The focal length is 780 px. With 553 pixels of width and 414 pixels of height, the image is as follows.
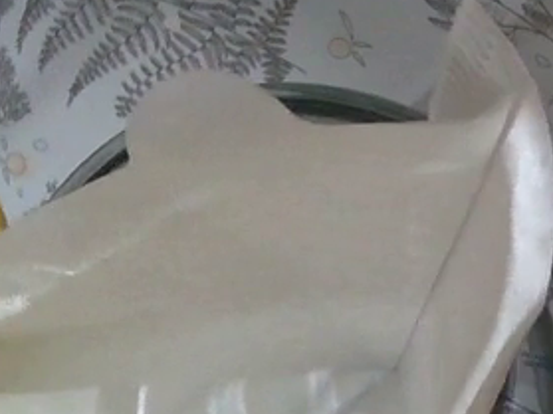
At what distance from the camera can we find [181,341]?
15.0 centimetres

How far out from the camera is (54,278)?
13.9 centimetres

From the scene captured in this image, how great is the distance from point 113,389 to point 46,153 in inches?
7.88

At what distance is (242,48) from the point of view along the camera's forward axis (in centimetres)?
30.4

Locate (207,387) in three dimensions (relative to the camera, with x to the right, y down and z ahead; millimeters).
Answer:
(-13, 35, 155)

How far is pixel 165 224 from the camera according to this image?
136 millimetres

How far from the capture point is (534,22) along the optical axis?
0.269 m

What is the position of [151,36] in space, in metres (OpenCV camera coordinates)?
(-0.048, -0.067, 0.316)

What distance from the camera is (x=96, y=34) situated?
1.060 ft

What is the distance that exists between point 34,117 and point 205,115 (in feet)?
0.736

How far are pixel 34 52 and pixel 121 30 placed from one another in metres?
0.039

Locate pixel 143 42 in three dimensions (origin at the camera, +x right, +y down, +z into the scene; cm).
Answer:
(-5.1, -6.5, 31.7)

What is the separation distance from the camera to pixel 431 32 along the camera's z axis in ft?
0.922

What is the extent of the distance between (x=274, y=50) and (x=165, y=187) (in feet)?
0.583

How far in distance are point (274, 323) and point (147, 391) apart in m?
0.028

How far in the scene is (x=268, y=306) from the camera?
0.147 m

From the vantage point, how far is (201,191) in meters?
0.132
